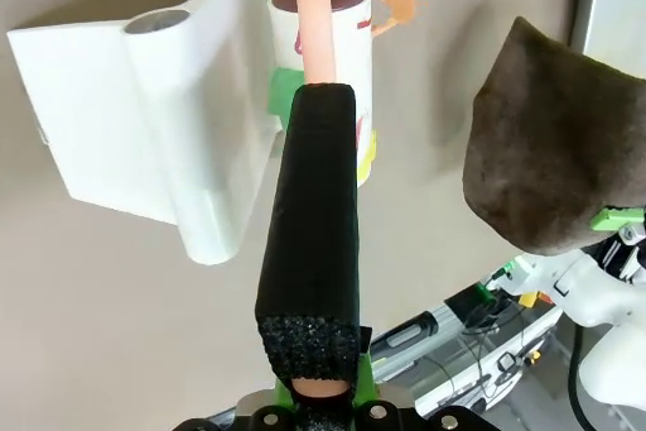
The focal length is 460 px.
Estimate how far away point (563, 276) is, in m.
0.73
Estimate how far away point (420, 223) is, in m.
0.42
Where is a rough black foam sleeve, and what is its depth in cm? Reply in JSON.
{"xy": [307, 302], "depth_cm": 8.3}
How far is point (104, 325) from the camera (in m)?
0.32
